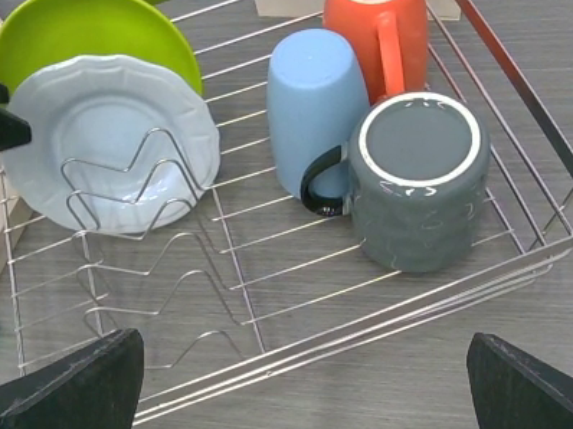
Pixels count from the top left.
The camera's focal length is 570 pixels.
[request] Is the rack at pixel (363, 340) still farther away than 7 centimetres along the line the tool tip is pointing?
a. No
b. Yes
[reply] b
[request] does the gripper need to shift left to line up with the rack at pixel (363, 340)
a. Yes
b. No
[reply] b
